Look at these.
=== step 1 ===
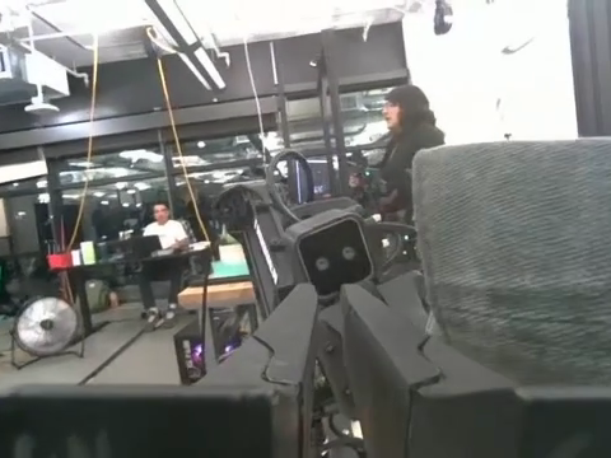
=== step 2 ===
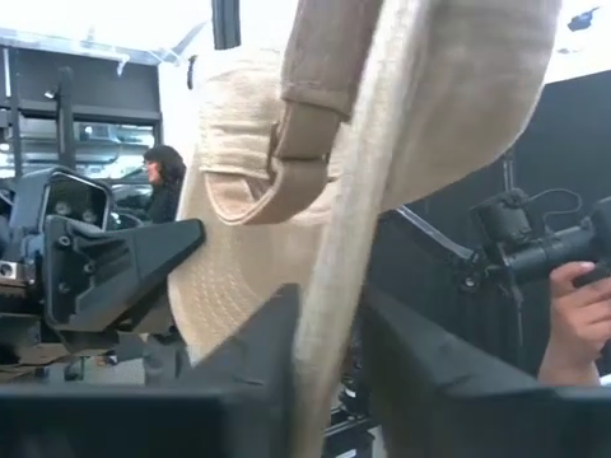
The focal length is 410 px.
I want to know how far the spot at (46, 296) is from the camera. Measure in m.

about 0.18 m

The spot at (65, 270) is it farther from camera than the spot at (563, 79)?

no

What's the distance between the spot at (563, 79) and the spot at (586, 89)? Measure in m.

about 0.10 m

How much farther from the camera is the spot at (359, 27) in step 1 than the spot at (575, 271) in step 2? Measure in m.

3.95 m

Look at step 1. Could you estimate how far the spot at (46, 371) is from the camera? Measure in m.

about 3.29 m

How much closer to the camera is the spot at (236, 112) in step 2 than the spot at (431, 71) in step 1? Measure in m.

4.05 m

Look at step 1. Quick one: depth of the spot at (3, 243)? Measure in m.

about 4.35 m

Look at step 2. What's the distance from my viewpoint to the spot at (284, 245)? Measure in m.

about 0.17 m

